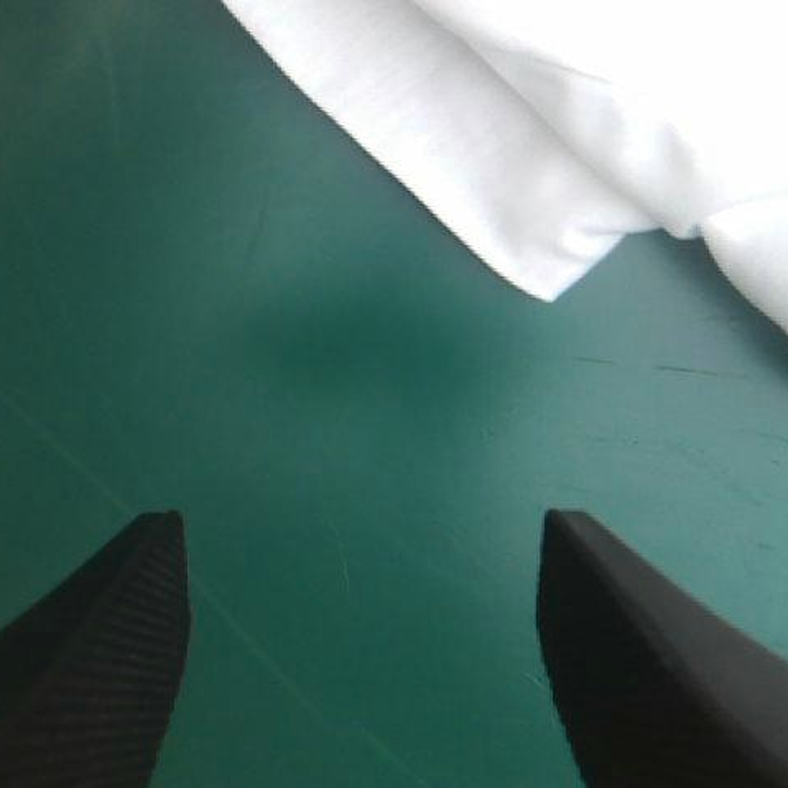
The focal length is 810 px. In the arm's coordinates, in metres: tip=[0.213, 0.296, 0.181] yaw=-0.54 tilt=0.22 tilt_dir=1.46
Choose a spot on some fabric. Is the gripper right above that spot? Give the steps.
Fabric: at (558, 127)
Where the gripper would land: (386, 420)
Offset right in the picture ≈ 0.037 m
Offset up in the picture ≈ 0.074 m
Picture right, in the arm's axes = (cos(yaw), sin(yaw)) = (cos(-0.54), sin(-0.54)) = (0.858, -0.514)
Picture up, in the arm's axes = (-sin(yaw), cos(yaw)) = (0.514, 0.858)
Move = offset right × picture right + offset up × picture up = 0.037 × (0.858, -0.514) + 0.074 × (0.514, 0.858) = (0.070, 0.044) m
Goal = tip + move = (0.213, 0.296) + (0.070, 0.044) = (0.283, 0.340) m
Length of the move = √(0.070² + 0.044²) = 0.083 m
Lined up (within 0.02 m)? 0.083 ≥ 0.02, so no
